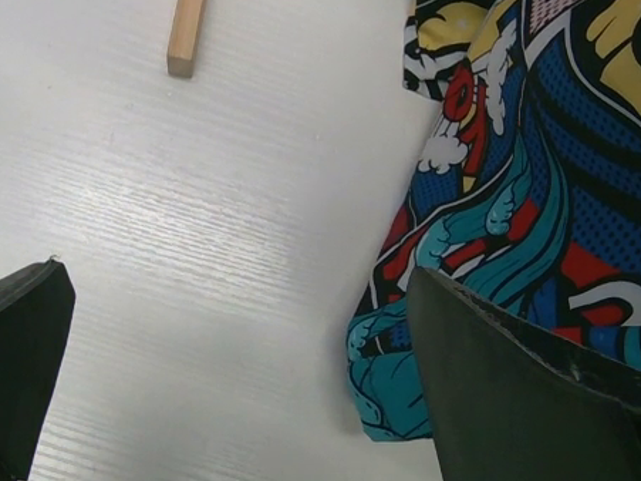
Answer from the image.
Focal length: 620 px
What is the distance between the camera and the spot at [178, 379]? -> 0.290 m
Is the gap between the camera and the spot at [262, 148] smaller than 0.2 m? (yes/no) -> No
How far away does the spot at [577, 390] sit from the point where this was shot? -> 0.078 m
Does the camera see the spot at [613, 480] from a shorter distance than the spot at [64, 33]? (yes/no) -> Yes
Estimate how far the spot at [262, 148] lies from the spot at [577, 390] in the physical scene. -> 0.251 m
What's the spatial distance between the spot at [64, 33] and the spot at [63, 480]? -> 0.215 m
